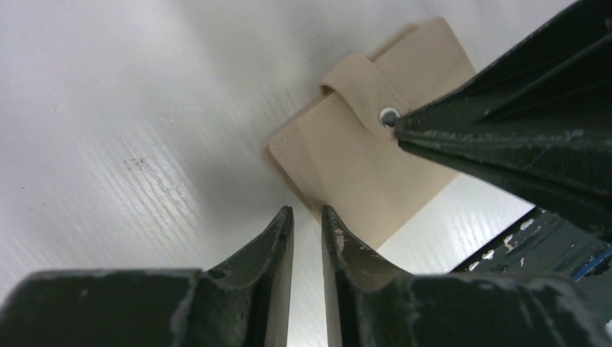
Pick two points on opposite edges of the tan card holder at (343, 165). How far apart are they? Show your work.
Actual size ~ 11.3 cm
Edge pixels: (304, 204), (466, 56)
Size in pixels = sqrt((466 - 304)**2 + (204 - 56)**2) = 219 px
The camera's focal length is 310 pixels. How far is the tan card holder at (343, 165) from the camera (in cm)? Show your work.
Depth = focal length * actual size / size in pixels = 310 * 11.3 / 219 = 16.0 cm
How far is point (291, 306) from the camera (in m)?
0.162
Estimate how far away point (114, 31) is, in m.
0.124
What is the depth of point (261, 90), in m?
0.143
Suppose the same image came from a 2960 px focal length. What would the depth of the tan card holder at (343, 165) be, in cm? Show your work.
Depth = focal length * actual size / size in pixels = 2960 * 11.3 / 219 = 152.7 cm
